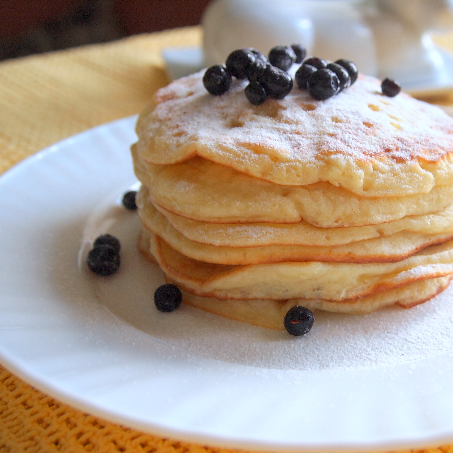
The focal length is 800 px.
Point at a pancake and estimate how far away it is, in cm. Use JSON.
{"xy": [305, 198], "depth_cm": 24.5}
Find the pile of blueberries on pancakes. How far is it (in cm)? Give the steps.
Pixel: (279, 78)
Opposite edges: (205, 71), (399, 86)
Apparent span = √((399 - 205)² + (86 - 71)²) = 195 px
Actual span ≈ 6.6 cm
Depth = focal length · actual span / apparent span = 800 · 6.6 / 195 = 27.1 cm
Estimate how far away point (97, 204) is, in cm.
30.9
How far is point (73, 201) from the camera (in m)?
0.31
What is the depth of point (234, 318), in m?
0.25
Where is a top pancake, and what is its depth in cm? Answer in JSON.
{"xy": [310, 137], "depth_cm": 25.3}
